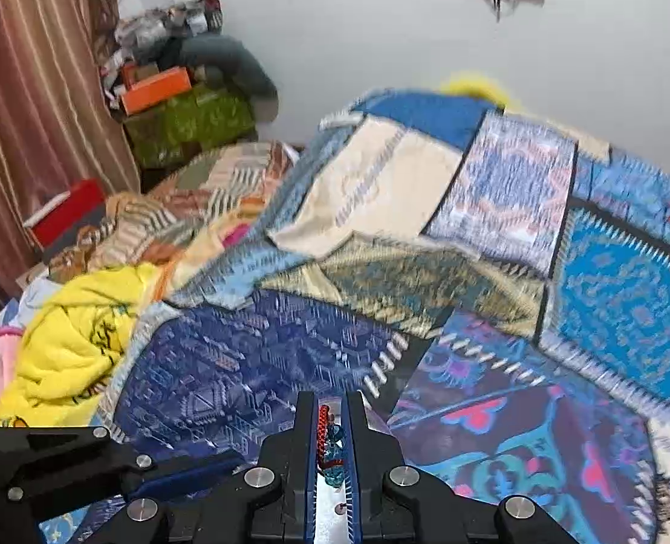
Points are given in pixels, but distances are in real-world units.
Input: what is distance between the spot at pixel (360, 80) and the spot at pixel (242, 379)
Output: 1.377 m
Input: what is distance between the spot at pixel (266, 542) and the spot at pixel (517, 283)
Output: 0.349 m
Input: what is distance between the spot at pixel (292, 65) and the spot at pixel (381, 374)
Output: 1.532 m
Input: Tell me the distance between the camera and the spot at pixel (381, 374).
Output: 0.226 m
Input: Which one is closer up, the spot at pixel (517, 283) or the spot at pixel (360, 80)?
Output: the spot at pixel (517, 283)
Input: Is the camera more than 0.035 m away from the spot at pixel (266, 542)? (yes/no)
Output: yes
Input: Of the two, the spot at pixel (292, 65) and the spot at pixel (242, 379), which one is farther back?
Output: the spot at pixel (292, 65)
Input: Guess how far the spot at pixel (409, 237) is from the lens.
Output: 0.448 m
